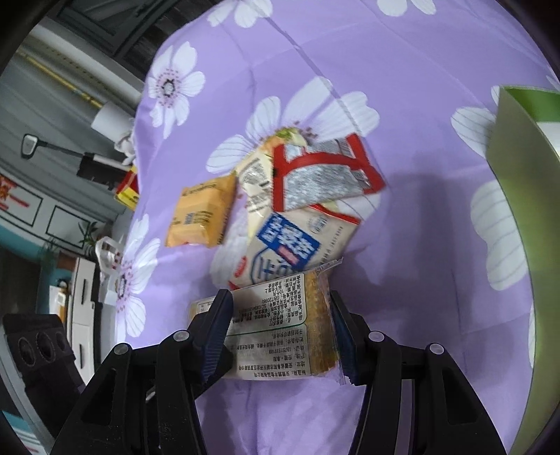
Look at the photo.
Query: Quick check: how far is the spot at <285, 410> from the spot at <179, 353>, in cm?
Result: approx. 10.8 centimeters
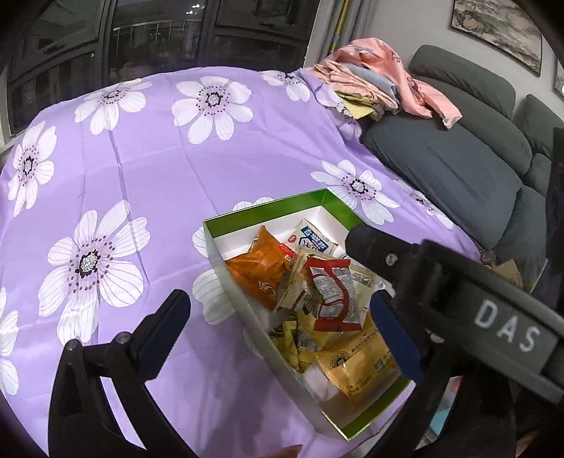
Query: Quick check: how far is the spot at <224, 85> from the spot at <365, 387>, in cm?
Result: approx. 73.0 centimeters
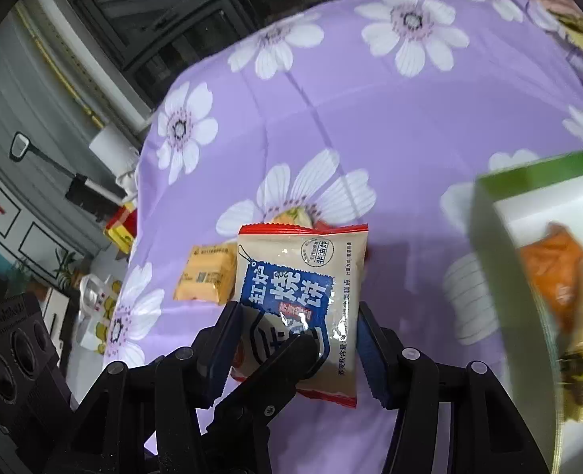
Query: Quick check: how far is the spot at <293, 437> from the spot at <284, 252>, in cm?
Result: approx. 15.7 centimeters
